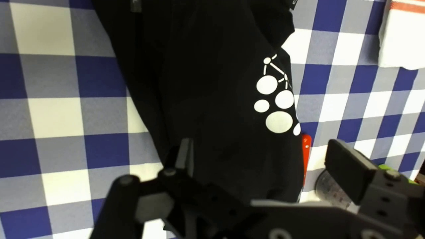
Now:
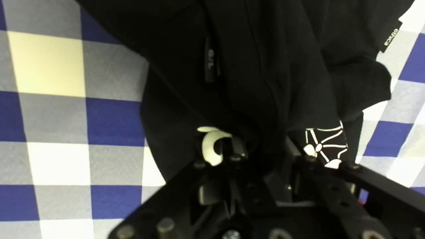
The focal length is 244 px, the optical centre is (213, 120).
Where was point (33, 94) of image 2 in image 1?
[31, 55]
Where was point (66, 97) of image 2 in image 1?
[59, 56]
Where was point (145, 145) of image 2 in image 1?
[127, 95]
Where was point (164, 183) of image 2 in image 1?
[146, 130]
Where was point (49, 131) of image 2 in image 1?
[46, 87]
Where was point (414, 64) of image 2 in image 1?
[321, 17]
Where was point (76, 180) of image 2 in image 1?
[71, 131]
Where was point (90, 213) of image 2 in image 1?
[86, 163]
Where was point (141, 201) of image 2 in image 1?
[128, 149]
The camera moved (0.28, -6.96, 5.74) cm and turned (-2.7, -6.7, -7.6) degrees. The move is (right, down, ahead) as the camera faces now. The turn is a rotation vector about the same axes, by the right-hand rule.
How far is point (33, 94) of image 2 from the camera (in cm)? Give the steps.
Match in image 1: (31, 55)
Lens distortion: small
Corrected for the turn = (31, 55) rotated by (2.7, 6.7, 7.6) degrees = (80, 27)
Parallax in y = 27 - 94 = -67 px
Pixels from centre = 27 - 120 = -93 px
Depth = (focal length * move down - pixels from centre * move ahead) / parallax = (244 * (-6.96) - (-93) * 5.74) / (-67) = (-1698.24 - (-533.82)) / (-67) = -1164.42 / (-67) = 17.4 cm
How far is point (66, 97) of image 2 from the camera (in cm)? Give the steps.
Match in image 1: (59, 56)
Lens distortion: small
Corrected for the turn = (59, 56) rotated by (2.7, 6.7, 7.6) degrees = (104, 31)
Parallax in y = 31 - 97 = -66 px
Pixels from centre = 31 - 120 = -89 px
Depth = (focal length * move down - pixels from centre * move ahead) / parallax = (244 * (-6.96) - (-89) * 5.74) / (-66) = (-1698.24 - (-510.86)) / (-66) = -1187.38 / (-66) = 18.0 cm
